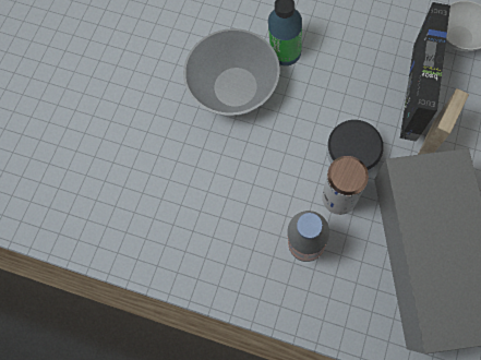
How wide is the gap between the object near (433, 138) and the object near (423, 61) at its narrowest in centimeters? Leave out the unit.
1.0
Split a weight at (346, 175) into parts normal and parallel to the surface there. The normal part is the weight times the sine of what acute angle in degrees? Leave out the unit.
90
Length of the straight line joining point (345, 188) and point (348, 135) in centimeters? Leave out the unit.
14.7
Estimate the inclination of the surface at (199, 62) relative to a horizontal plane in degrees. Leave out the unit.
60
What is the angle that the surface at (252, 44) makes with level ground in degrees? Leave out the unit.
63
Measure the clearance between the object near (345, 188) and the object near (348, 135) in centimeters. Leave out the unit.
1.0
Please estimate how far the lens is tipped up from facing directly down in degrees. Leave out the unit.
16
